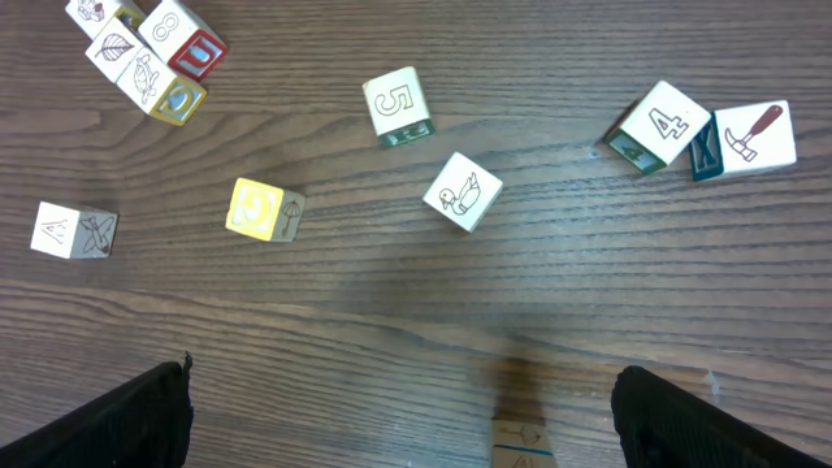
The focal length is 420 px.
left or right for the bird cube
right
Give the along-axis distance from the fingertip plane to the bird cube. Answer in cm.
13.3
